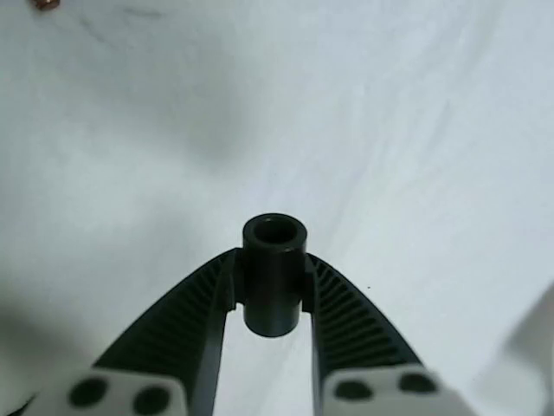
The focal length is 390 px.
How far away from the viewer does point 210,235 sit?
7.10 inches

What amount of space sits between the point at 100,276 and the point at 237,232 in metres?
0.07

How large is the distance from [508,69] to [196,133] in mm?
131

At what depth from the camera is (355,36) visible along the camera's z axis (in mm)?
154

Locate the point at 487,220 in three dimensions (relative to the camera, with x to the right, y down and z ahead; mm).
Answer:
(94, 6, 182)

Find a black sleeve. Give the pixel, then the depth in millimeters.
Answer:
(274, 248), 120 millimeters

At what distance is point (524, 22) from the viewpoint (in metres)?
0.15

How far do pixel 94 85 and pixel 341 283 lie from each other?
12.5 centimetres

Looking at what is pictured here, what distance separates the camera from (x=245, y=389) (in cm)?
20.9

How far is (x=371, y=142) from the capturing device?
0.552ft

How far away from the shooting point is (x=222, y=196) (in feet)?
0.57

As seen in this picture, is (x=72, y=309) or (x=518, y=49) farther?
(x=72, y=309)

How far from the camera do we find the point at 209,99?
16.1 cm

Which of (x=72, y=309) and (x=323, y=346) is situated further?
(x=72, y=309)

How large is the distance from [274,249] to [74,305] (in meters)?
0.12

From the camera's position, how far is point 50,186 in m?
0.17

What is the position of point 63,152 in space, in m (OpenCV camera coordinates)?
(-0.094, -0.024, 0.166)
